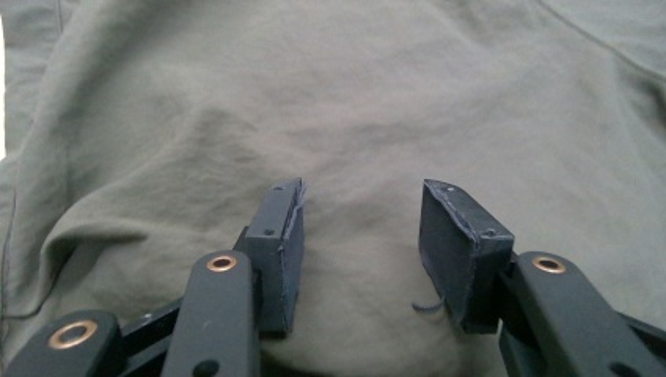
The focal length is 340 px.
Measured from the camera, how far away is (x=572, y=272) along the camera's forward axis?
0.066 metres

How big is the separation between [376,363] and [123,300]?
6.5cm

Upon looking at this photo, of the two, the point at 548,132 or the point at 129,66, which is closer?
the point at 129,66

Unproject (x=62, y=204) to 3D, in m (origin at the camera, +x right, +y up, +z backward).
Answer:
(-0.076, -0.005, -0.095)

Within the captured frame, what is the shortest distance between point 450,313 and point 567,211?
80 mm

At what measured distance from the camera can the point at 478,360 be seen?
8.8cm

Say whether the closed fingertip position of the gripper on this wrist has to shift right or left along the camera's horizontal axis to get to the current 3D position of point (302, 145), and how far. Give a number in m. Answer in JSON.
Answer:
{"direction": "left", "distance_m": 0.020}

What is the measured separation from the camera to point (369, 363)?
0.085 m

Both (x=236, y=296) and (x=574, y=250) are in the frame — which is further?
(x=574, y=250)

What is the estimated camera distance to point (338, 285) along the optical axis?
3.77 inches

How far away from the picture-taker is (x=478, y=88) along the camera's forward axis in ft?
0.522

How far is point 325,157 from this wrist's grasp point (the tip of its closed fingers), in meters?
0.022

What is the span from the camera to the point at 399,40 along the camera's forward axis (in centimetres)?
16.7

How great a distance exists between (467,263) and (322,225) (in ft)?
0.147

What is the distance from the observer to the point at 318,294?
94 mm

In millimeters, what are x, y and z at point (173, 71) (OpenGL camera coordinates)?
(-63, 47, -135)

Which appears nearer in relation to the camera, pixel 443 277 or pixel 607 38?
pixel 443 277

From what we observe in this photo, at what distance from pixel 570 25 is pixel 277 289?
224mm

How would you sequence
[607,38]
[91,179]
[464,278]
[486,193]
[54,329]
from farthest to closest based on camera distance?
[607,38], [486,193], [91,179], [464,278], [54,329]

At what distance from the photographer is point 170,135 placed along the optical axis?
11.6 cm

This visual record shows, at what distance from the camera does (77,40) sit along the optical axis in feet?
0.386

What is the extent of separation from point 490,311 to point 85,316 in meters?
0.081

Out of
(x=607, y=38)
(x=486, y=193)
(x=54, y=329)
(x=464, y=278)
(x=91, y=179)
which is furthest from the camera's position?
(x=607, y=38)

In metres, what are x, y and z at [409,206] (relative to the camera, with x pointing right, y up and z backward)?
(0.025, -0.006, -0.112)

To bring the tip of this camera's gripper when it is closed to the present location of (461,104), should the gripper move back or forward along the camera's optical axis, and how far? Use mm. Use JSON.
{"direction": "forward", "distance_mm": 39}

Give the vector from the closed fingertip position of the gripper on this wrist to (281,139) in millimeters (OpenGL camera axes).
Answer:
(-28, 25, -8)

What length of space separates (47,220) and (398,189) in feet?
0.337
